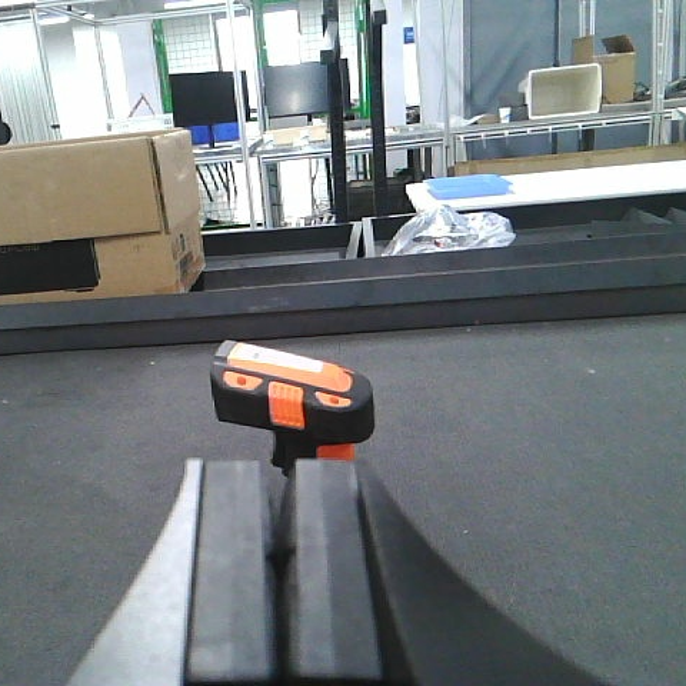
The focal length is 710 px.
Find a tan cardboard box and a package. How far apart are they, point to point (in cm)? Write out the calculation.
Tan cardboard box: at (92, 217), depth ≈ 101.9 cm
Package: at (440, 229), depth ≈ 169.8 cm
Difference in the image plane ≈ 66.1 cm
Depth difference = 169.8 - 101.9 = 67.9 cm
Straight-line distance = √(difference in the image plane² + depth difference²) = √(66.1² + 67.9²) = 94.8 cm
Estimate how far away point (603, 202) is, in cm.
191.3
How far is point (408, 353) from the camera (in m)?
0.902
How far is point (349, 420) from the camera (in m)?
0.424
